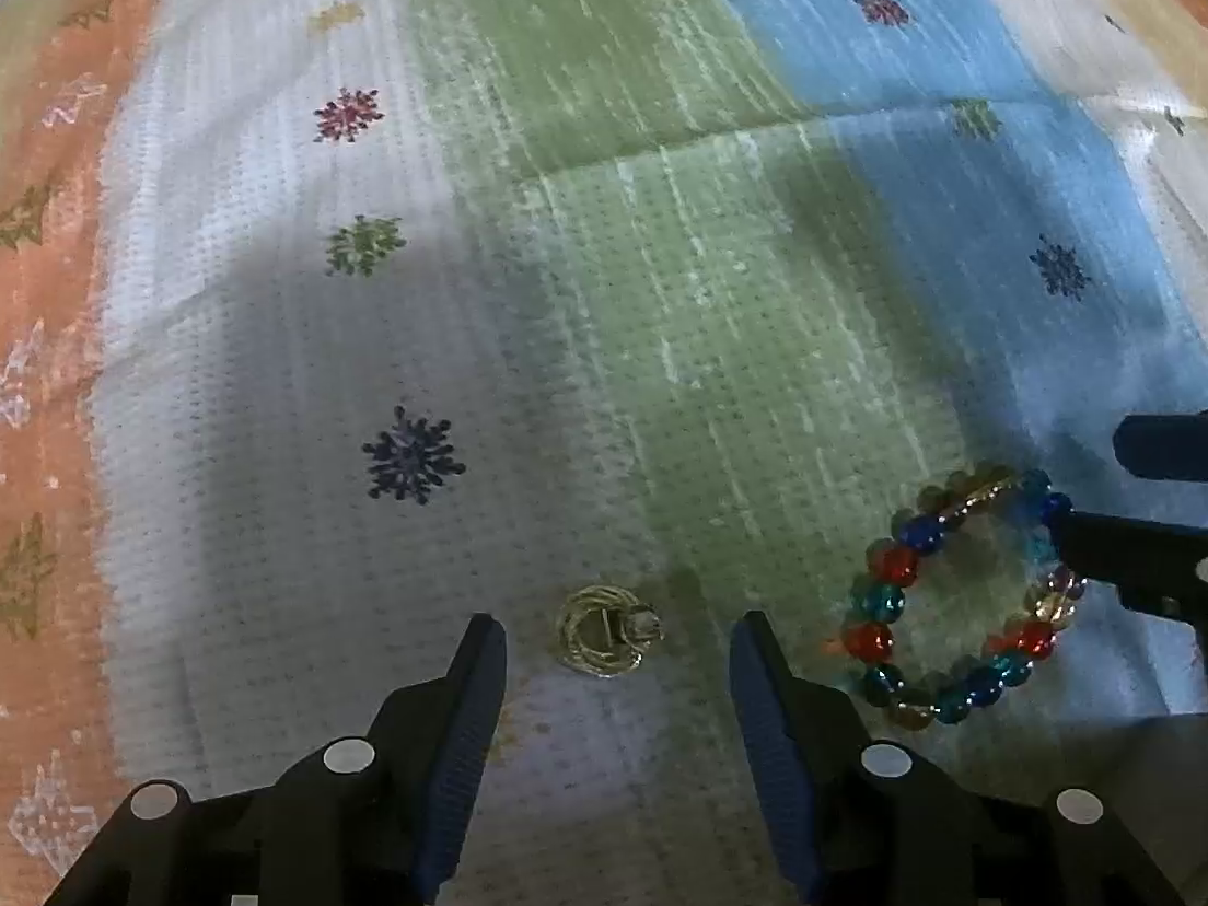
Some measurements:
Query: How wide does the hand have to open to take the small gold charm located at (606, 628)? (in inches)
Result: 0.8
